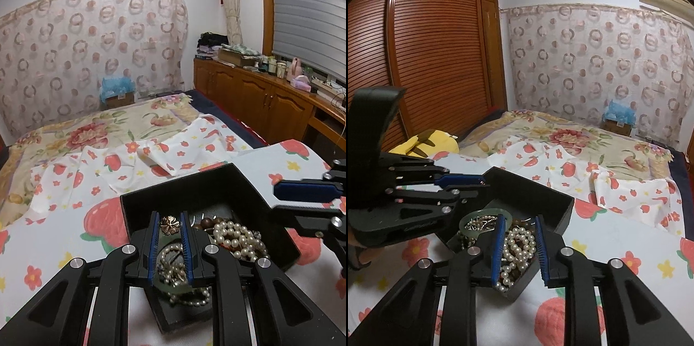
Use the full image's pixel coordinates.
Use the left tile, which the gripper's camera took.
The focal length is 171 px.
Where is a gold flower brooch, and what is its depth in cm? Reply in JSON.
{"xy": [170, 225], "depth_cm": 13.0}
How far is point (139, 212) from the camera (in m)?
0.173
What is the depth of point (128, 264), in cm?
7.1
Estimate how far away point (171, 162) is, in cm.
64.3
